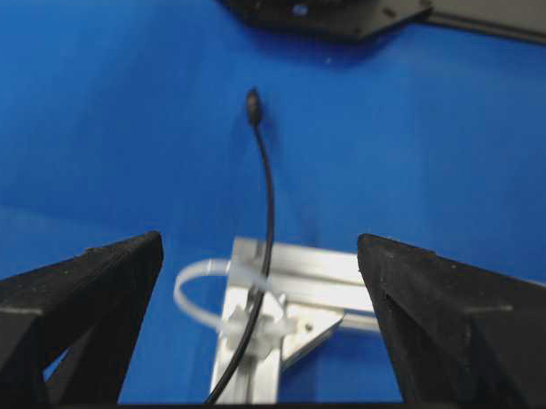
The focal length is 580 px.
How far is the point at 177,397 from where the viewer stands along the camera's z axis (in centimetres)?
27.3

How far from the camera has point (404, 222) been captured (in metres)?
0.357

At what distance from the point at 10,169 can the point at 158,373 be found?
6.17 inches

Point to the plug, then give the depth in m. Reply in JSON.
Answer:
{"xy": [252, 102], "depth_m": 0.378}

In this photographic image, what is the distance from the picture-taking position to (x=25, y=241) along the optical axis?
0.312m

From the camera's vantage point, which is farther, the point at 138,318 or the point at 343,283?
the point at 343,283

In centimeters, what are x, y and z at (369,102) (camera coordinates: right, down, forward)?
(7.0, -7.4, 42.2)

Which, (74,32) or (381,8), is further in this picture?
(381,8)

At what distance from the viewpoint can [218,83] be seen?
412 mm

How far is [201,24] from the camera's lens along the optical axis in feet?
1.485

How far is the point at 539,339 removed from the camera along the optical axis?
0.084m

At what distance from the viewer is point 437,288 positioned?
0.354ft

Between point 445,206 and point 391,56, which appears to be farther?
point 391,56

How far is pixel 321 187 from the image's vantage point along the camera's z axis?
1.197ft

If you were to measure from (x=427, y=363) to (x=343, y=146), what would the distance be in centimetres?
27.9

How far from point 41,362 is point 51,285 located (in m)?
0.020

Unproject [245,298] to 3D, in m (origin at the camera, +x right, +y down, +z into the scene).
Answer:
(-0.013, 0.046, 0.279)

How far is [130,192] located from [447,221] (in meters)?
0.196
